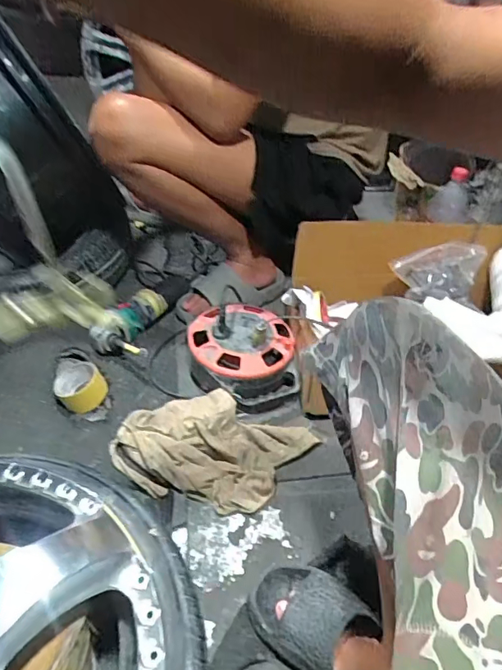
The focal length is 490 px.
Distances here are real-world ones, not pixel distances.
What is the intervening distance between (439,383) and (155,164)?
68.3cm

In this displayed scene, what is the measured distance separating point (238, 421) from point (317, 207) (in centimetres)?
49.0

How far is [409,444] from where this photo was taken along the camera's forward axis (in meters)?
0.410

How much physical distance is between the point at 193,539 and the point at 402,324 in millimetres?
466

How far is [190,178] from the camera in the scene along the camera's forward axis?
3.092ft

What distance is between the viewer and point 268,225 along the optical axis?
1053 mm

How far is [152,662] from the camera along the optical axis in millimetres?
418

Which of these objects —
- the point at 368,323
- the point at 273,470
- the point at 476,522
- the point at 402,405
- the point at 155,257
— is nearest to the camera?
the point at 476,522

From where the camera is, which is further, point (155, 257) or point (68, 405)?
point (155, 257)

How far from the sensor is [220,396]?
33.79 inches

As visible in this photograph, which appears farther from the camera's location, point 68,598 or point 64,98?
point 64,98

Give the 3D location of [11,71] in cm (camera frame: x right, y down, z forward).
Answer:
(-38.9, -42.7, 79.3)

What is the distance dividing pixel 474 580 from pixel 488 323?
627 millimetres

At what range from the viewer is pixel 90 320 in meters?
1.080

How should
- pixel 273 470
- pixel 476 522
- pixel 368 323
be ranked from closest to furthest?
pixel 476 522 → pixel 368 323 → pixel 273 470

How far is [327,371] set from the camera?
53.0cm

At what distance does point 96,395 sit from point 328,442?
0.437 metres

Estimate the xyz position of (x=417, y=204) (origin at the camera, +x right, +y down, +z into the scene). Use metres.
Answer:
(0.416, -0.324, 1.217)

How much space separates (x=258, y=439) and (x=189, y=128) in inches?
21.86

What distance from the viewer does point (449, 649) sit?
12.10 inches

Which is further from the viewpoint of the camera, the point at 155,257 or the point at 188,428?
the point at 155,257

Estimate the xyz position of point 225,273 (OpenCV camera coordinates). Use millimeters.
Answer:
(-60, -142, 1134)

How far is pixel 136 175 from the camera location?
34.73 inches
